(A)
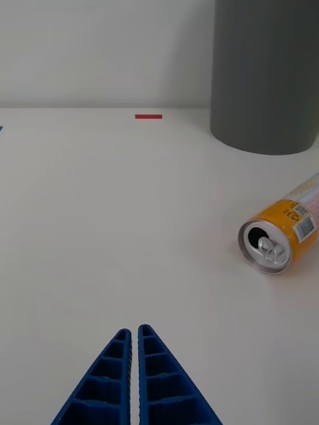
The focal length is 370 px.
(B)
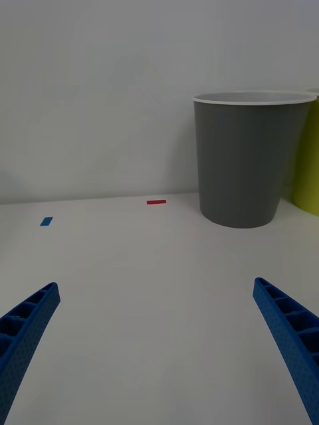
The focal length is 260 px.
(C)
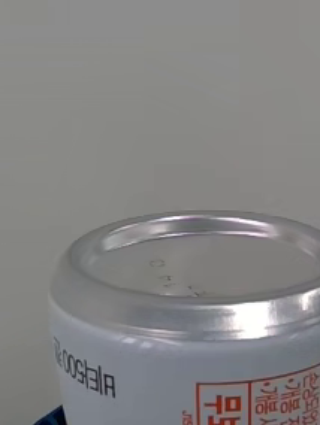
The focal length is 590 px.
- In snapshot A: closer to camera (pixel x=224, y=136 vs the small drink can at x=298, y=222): The small drink can at x=298, y=222
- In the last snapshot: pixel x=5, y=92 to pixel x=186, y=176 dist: 8 centimeters
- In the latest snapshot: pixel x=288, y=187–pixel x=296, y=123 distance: 3 centimeters
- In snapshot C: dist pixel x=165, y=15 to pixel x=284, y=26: 6 centimeters
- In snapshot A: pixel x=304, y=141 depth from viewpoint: 53 centimeters
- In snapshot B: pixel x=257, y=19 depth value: 50 centimeters
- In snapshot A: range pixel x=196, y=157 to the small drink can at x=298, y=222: 23 centimeters
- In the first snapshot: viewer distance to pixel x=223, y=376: 25 centimeters
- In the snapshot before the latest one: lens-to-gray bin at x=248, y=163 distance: 44 centimeters
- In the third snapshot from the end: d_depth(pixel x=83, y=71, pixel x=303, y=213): 30 centimeters
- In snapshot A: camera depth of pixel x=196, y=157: 51 centimeters
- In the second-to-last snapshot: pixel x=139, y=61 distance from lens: 53 centimeters
